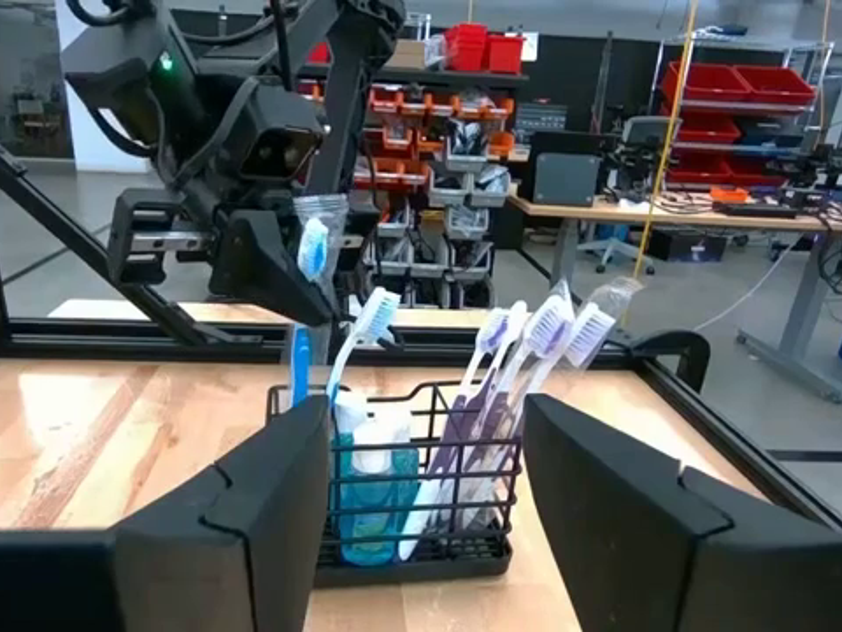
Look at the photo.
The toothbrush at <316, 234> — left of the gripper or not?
yes
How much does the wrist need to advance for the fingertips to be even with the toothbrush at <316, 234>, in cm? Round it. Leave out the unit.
24
